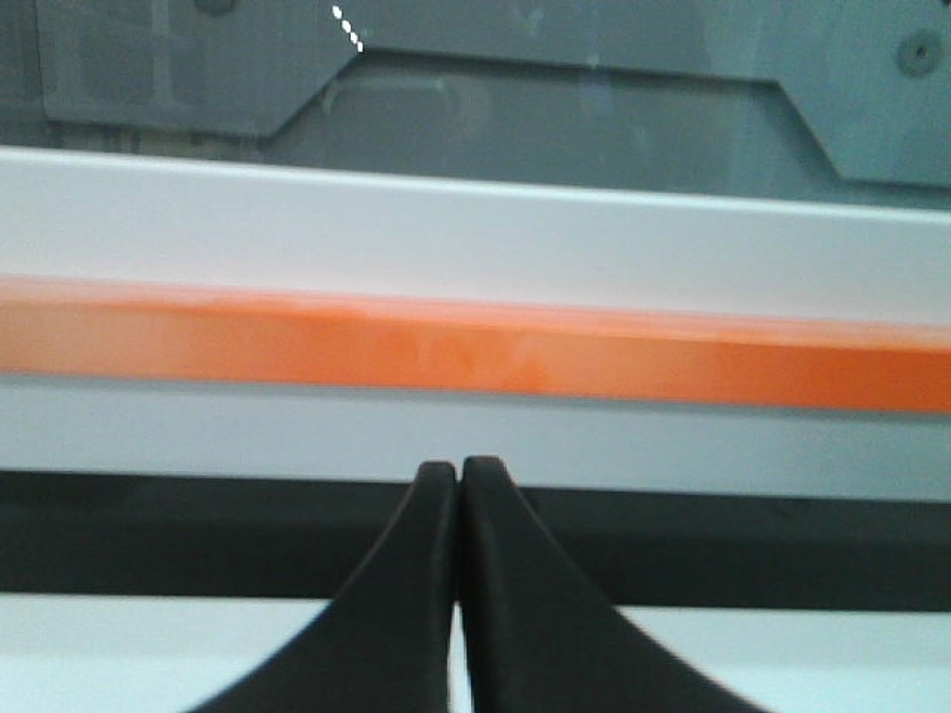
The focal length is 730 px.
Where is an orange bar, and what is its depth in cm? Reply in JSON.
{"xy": [61, 327], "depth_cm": 20.2}
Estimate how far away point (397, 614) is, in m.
0.074
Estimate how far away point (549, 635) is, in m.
0.070
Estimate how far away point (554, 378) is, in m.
0.218
